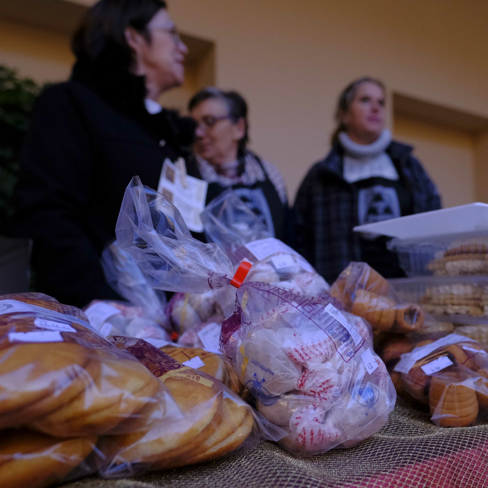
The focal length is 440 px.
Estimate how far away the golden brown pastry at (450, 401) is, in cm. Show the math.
Edge pixels: (444, 380), (444, 427)
Real span ~ 7.2 cm
Span in the image = 427 - 380 = 47 px
Distance = focal length * real span / span in the image = 440 * 7.2 / 47 = 67.4 cm
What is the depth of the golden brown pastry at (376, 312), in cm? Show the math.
Edge pixels: (352, 304), (395, 317)
Real span ~ 8.0 cm
Span in the image = sqrt((395 - 352)**2 + (317 - 304)**2) = 45 px
Distance = focal length * real span / span in the image = 440 * 8.0 / 45 = 78.2 cm
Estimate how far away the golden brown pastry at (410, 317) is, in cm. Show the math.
Edge pixels: (395, 317), (424, 317)
Real span ~ 5.4 cm
Span in the image = 424 - 395 = 29 px
Distance = focal length * real span / span in the image = 440 * 5.4 / 29 = 81.9 cm
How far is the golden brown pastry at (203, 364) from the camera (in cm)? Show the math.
Edge pixels: (163, 346), (246, 392)
Real span ~ 14.3 cm
Span in the image = sqrt((246 - 163)**2 + (392 - 346)**2) = 95 px
Distance = focal length * real span / span in the image = 440 * 14.3 / 95 = 66.2 cm
